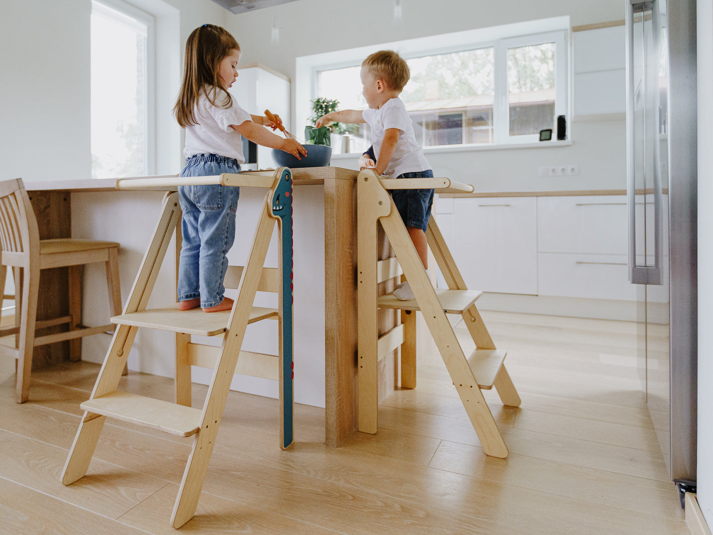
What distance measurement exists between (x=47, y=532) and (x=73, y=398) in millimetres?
861

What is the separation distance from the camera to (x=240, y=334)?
1.20m

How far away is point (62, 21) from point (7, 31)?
0.41 meters

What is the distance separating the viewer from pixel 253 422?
5.20ft

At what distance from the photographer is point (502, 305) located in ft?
11.7

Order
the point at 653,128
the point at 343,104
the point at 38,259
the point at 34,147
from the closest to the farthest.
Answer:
the point at 653,128 → the point at 38,259 → the point at 34,147 → the point at 343,104

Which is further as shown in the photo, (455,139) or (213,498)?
(455,139)

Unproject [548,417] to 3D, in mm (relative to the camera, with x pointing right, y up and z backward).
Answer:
(623, -487, -1648)

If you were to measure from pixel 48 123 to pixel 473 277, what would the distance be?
3054 millimetres

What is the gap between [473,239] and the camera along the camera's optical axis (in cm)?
356

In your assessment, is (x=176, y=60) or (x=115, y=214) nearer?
(x=115, y=214)

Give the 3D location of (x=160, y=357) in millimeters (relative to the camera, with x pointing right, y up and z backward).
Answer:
(-803, -369, -2046)

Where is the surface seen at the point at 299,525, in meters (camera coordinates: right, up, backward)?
(-0.12, -0.54, -1.05)

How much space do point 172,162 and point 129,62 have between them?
89 cm

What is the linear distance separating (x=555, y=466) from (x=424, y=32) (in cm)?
371

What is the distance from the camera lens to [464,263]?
11.8 feet

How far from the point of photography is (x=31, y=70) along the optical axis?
3.18 meters

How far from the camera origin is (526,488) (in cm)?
121

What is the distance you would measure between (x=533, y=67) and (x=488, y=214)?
1.40 metres

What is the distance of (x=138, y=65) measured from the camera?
14.4 ft

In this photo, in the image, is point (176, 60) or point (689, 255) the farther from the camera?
point (176, 60)

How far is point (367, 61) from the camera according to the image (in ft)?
5.85

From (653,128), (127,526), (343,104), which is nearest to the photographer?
(127,526)
